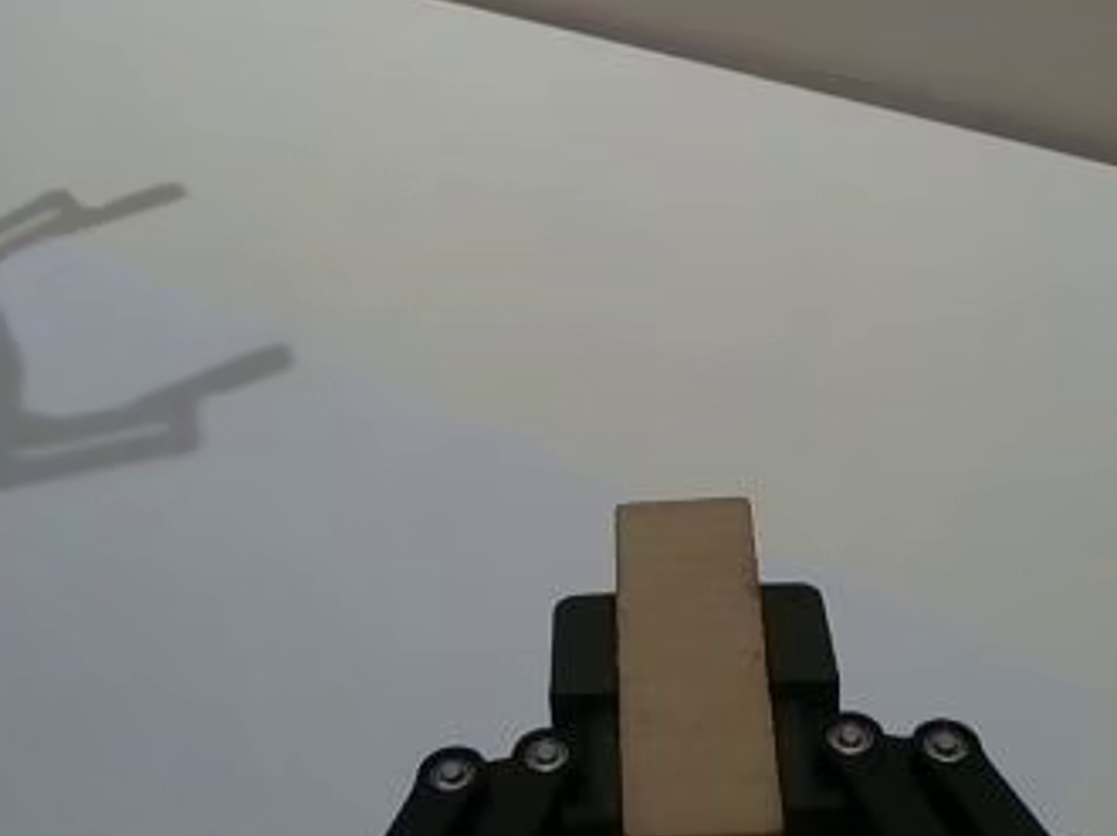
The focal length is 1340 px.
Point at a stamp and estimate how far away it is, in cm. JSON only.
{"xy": [692, 698], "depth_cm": 14.8}
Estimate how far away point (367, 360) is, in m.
0.330
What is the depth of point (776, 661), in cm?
15.1
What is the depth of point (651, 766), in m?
0.143
